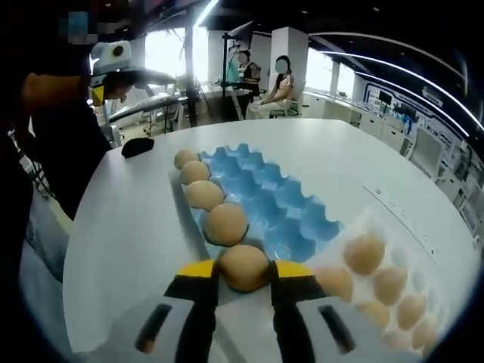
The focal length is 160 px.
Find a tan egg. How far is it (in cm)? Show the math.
Position in the image: (225, 223)
Endpoints: (206, 220), (246, 228)
Span in the image = √((246 - 206)² + (228 - 220)²) = 41 px
Real span ≈ 3.7 cm
Distance from the camera = focal length · real span / span in the image = 160 · 3.7 / 41 = 14.4 cm
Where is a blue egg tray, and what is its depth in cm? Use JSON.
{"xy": [288, 222], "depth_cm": 15.7}
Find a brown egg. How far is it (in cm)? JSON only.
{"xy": [244, 264], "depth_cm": 10.5}
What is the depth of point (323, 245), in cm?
13.2
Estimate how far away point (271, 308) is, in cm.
9.1
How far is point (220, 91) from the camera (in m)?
1.610
